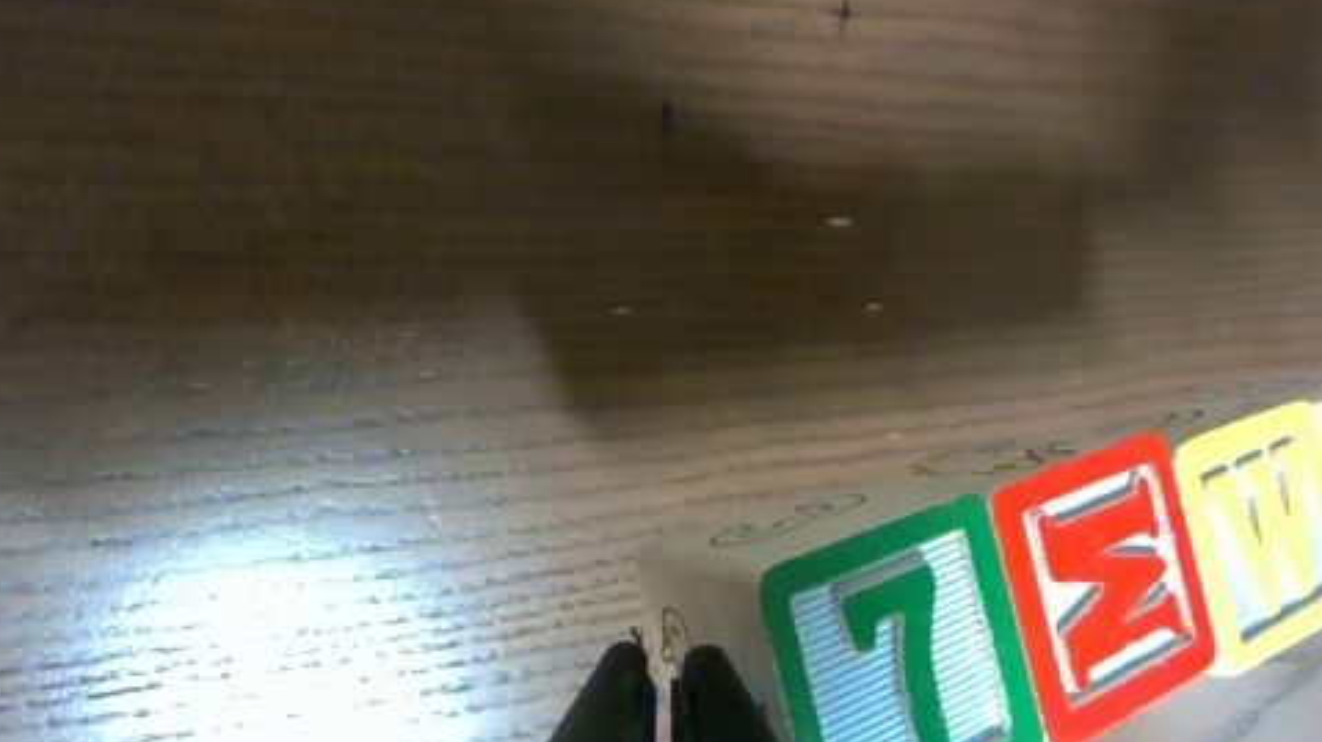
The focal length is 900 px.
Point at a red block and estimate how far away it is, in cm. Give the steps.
Pixel: (1088, 519)
Edges: (1074, 459), (1136, 711)
Apparent size = sqrt((1136 - 1074)^2 + (711 - 459)^2) = 260 px
Real size: about 2.9 cm
Distance from the camera = focal length * real size / apparent size = 900 * 2.9 / 260 = 10.0 cm
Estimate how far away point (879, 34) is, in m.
0.159
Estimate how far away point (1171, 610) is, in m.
0.101
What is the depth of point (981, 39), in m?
0.169
